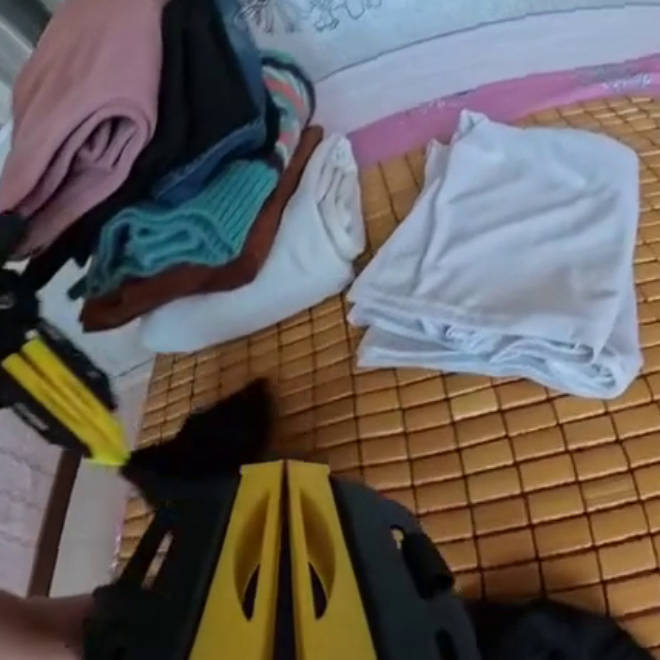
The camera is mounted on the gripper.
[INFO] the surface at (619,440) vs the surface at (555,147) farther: the surface at (555,147)
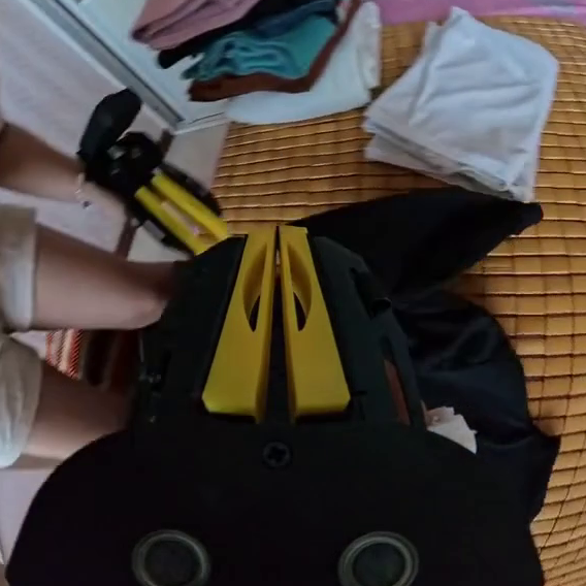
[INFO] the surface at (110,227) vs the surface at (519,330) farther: the surface at (110,227)
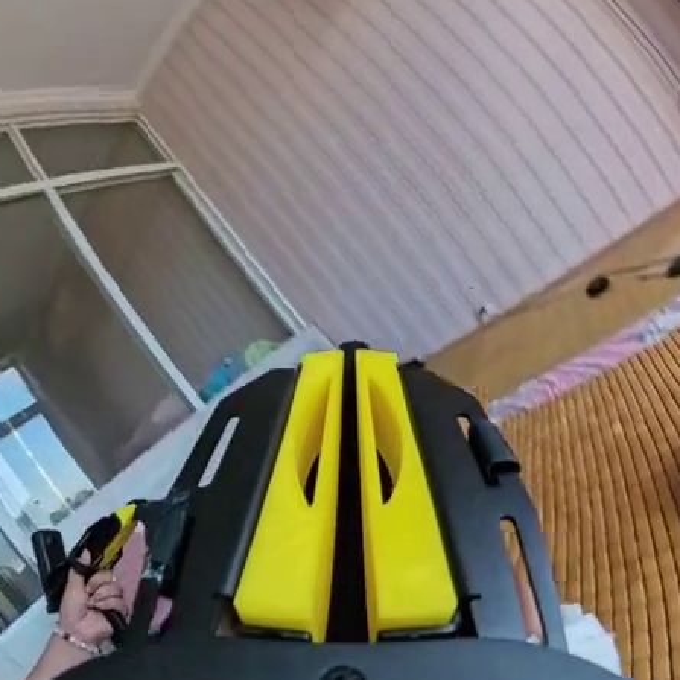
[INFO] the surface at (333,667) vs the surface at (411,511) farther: the surface at (411,511)
